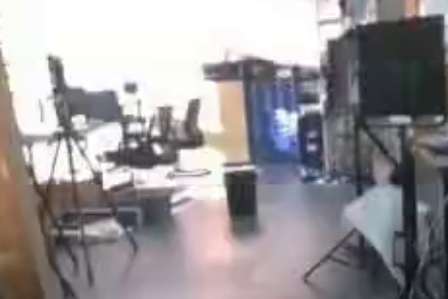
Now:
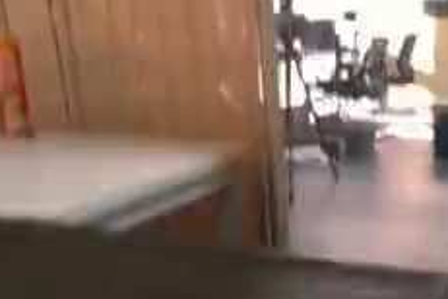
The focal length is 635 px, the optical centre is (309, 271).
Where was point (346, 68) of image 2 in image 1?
[133, 138]
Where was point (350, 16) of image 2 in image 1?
[130, 88]
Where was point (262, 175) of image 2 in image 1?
[33, 281]
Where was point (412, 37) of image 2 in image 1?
[196, 101]
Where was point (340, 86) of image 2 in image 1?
[130, 154]
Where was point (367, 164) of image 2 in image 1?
[165, 230]
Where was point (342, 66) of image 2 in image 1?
[129, 136]
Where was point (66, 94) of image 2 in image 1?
out of view
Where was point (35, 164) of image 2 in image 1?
out of view
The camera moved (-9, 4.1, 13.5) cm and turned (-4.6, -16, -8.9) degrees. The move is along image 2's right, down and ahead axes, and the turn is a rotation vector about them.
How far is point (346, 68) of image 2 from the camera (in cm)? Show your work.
Match in image 1: (133, 138)
Lens distortion: small
Corrected for the turn = (133, 138) rotated by (4.6, 16, 8.9) degrees = (338, 77)
Parallax in y = 77 - 68 = 9 px, too small to triangulate
Estimated depth ≈ 630.1 cm
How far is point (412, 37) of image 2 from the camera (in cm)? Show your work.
Match in image 1: (196, 101)
Lens distortion: small
Corrected for the turn = (196, 101) rotated by (4.6, 16, 8.9) degrees = (406, 44)
Parallax in y = 44 - 37 = 7 px, too small to triangulate
Estimated depth ≈ 638.3 cm
